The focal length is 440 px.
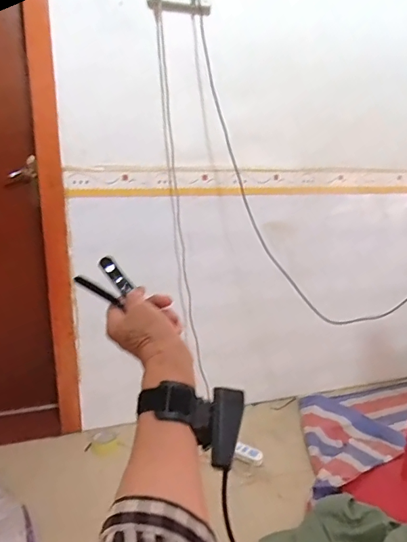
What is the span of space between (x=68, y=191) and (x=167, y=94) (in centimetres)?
52.9

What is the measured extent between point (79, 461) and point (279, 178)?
4.550 feet

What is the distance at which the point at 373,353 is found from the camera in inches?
88.03

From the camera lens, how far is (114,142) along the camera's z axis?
1666 mm

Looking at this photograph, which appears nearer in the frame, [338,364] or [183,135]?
[183,135]

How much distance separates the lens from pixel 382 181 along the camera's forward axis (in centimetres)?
200.0

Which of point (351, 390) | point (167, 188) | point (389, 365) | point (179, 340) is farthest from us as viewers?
point (389, 365)

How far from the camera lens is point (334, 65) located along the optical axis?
2.29 metres

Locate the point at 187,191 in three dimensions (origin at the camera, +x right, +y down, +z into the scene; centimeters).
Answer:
(-6.0, -30.8, 169.1)

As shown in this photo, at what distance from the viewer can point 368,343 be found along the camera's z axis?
2237 millimetres

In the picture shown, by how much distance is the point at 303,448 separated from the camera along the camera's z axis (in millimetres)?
1660

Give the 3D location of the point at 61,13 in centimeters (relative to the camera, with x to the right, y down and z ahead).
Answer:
(-47.0, -85.4, 147.1)

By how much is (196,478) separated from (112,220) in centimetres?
141.8

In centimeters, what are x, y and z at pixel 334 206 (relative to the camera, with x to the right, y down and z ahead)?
(73.2, -36.2, 241.7)

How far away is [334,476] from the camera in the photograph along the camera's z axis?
1386mm

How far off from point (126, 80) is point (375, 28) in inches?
53.83

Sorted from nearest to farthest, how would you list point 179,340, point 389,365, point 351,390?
1. point 179,340
2. point 351,390
3. point 389,365

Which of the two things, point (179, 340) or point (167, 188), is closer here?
point (179, 340)

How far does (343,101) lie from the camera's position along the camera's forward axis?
7.620 feet

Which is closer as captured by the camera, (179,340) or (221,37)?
(179,340)

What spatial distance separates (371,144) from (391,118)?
163mm

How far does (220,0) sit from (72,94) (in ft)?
3.59

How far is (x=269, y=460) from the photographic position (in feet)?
5.15
